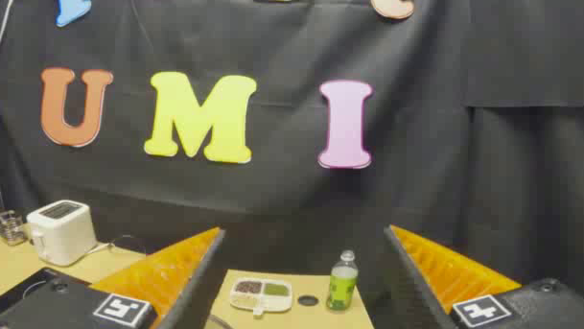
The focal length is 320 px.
Checking the green bottle at 342,280 against the point at 399,25, the one with less depth is the green bottle at 342,280.
The point at 331,7 appears at a camera distance of 90.3 cm.
Seen from the camera, the white toaster at 61,232 lies at a depth of 66.4 cm.
The distance separating the green bottle at 342,280 and the white toaster at 61,232 is roughly 74.7 cm.
The camera is separated from the point at 501,223 by 79.5 cm.
For the point at 87,261 versus the point at 322,246, the deeper object is the point at 322,246.
The 3D distance between the point at 331,7 and the point at 265,102 comes to 43.4 cm.
Measured from the camera, the point at 265,102 is 95.8 cm away.
